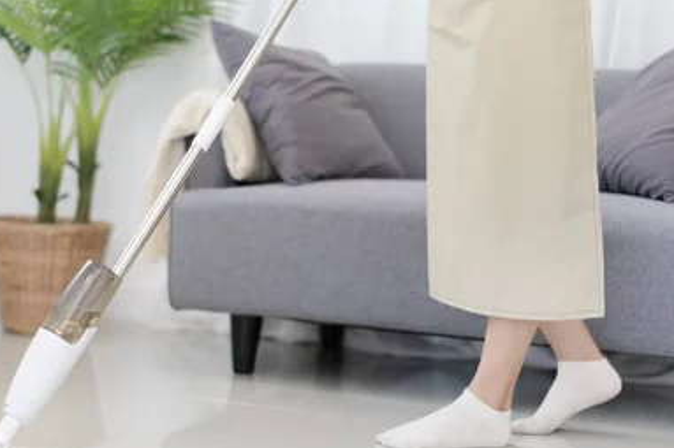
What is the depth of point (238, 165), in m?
2.996
